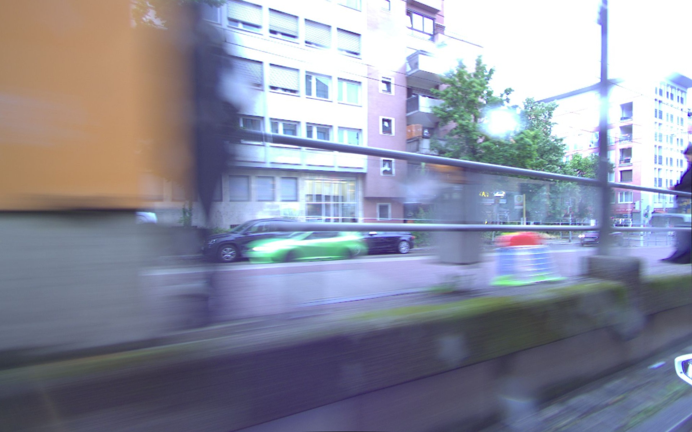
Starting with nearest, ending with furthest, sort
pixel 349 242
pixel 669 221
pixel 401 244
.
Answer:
1. pixel 669 221
2. pixel 349 242
3. pixel 401 244

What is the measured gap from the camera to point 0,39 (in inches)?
41.4

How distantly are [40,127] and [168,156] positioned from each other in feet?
2.38

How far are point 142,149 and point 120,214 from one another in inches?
9.7

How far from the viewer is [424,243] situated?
2.67 meters

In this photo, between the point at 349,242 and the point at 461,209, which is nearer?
the point at 461,209

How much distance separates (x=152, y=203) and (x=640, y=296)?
419cm

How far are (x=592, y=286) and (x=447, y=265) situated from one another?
4.69 feet

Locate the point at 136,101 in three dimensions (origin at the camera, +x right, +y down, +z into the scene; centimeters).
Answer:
(-77, -41, 129)

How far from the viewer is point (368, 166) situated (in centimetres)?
2434

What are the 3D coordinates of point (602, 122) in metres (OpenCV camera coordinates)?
(2.38, -0.86, 3.33)

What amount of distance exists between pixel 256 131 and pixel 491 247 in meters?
2.19

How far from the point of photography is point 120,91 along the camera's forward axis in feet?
4.31

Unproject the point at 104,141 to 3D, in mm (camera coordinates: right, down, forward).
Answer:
(-900, -273, 1307)

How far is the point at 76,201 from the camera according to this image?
1.16m

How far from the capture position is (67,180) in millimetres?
1229

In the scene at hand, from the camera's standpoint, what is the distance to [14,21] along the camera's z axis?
1.07 m

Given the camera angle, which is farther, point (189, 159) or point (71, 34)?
point (189, 159)

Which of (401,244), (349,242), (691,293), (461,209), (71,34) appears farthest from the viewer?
(401,244)

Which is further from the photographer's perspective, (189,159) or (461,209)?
(461,209)

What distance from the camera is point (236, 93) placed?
181 cm

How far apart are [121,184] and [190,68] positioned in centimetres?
52

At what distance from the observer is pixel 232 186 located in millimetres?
1764
